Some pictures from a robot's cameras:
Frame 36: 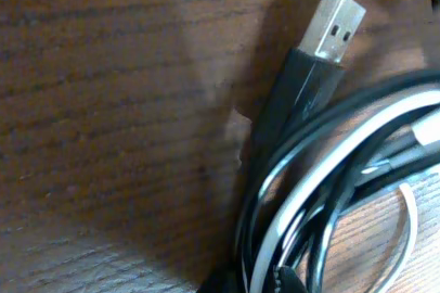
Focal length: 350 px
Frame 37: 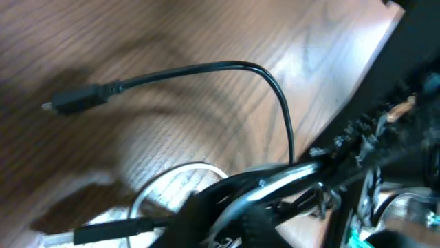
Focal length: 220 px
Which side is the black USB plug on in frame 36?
right
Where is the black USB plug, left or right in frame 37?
left
